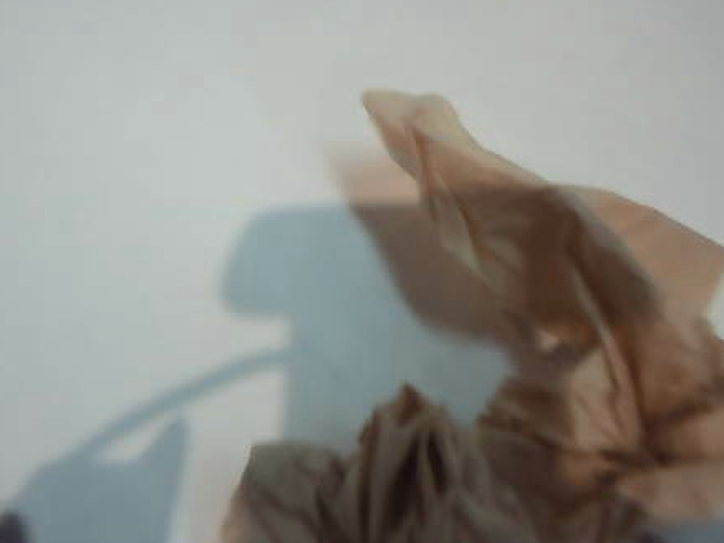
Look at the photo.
Input: In the actual world, the point at <103, 537> is how far from the point at <128, 88>? Use millimeters. Write numbers in words.
Output: one hundred nine millimetres
Input: Give the 3D distance separating the point at <244, 40> and the point at <108, 221>. Use millimeters. Write numbers in words.
Output: fifty-seven millimetres
Input: From the camera, how far is the point at <43, 149>? Use millimeters. Write numbers in words.
Output: one hundred ninety-seven millimetres
Input: Less than 100 millimetres from the camera: is that where the point at <415, 63> is? Write 1 for yes and 0 for no.
Output: 0
Input: How far off is the point at <244, 40> from whoever took this picture? Use millimeters. Write numbers in words.
Output: one hundred ninety-five millimetres
Input: Report the point-to-point distance between the point at <415, 63> and the point at <706, 447>. Use millimeters. Write numbers in words.
Output: one hundred eleven millimetres
